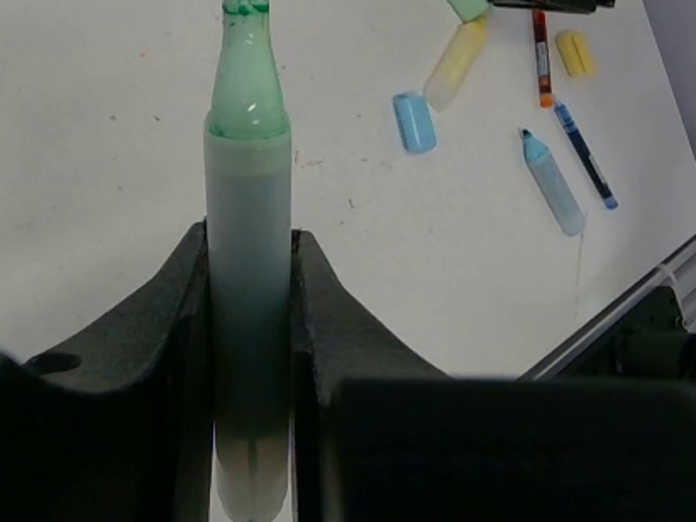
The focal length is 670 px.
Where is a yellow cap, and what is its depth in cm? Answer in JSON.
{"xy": [573, 48], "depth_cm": 60.4}
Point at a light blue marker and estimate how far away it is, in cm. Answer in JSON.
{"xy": [554, 188], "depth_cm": 56.0}
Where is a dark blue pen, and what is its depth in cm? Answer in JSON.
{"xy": [569, 126], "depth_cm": 59.4}
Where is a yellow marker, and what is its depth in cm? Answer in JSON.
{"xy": [468, 39], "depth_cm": 53.4}
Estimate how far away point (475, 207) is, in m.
0.518
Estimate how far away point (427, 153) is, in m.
0.500
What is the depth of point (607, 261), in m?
0.600
